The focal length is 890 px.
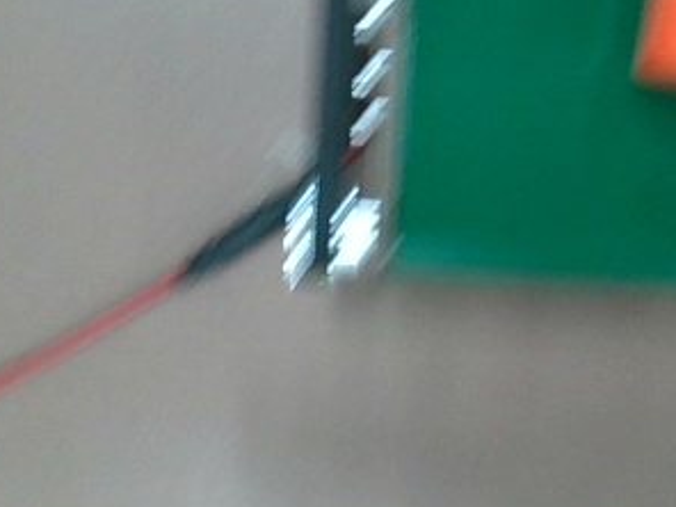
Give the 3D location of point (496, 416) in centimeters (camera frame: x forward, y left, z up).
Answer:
(33.0, -5.9, -6.0)

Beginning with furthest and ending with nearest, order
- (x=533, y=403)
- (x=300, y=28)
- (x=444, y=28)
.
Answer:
(x=533, y=403) > (x=300, y=28) > (x=444, y=28)

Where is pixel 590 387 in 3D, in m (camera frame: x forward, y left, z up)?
(0.327, -0.094, -0.049)

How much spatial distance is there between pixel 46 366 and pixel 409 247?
0.513 ft

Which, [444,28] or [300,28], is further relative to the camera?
[300,28]

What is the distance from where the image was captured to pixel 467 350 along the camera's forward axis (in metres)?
0.326

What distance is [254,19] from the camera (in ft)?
1.010

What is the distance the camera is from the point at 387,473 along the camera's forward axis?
13.21 inches

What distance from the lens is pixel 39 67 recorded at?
31.3 cm

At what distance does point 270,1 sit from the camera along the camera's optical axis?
1.006 ft

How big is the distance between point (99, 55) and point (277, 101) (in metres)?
0.065

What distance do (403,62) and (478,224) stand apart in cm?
5.1

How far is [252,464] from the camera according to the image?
0.337 metres

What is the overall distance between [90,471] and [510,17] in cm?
22.6

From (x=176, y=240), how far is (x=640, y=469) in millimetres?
192

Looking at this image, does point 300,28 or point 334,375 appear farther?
point 334,375

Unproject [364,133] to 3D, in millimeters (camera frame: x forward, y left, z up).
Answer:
(252, -8, 34)

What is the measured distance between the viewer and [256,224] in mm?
316

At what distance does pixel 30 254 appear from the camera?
0.325 metres

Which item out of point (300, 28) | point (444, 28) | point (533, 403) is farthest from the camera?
point (533, 403)

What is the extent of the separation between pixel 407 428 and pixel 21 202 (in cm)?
16.3

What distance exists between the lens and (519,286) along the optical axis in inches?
12.66
